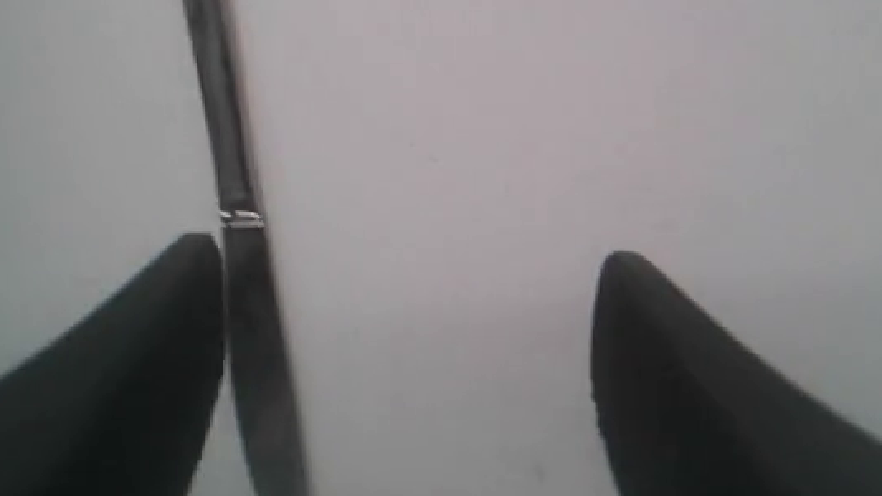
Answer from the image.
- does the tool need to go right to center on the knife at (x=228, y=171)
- no
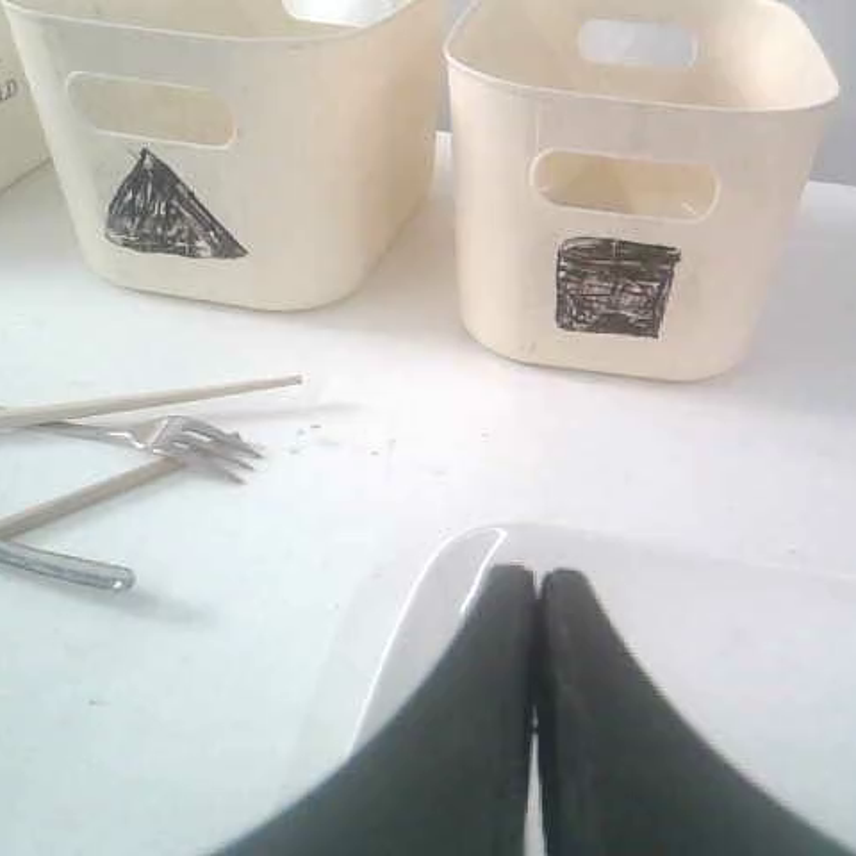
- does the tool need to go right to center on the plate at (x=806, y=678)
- yes
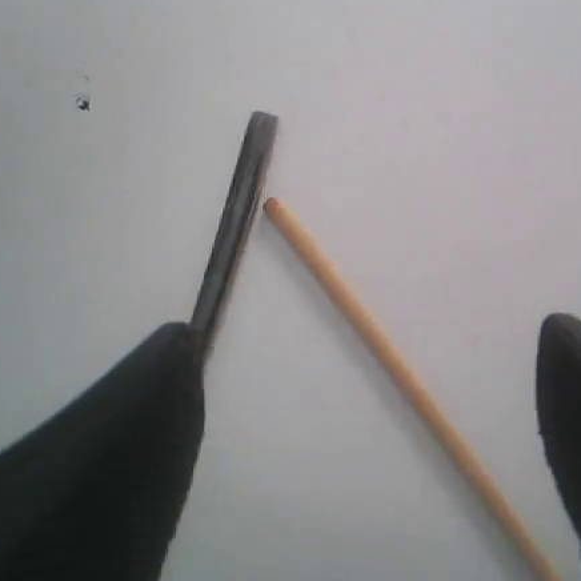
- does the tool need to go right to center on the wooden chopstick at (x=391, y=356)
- yes
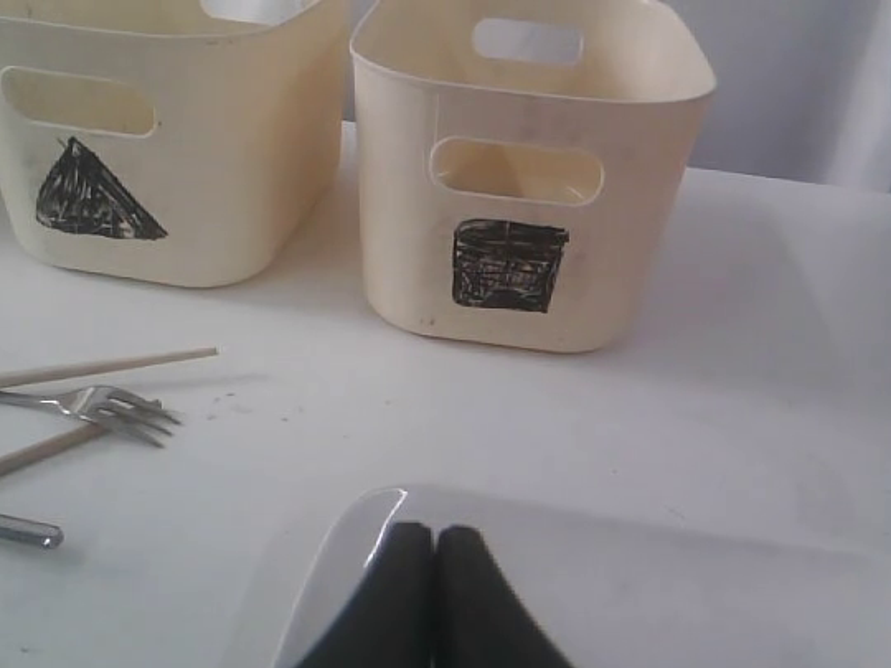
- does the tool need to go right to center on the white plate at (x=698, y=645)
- yes
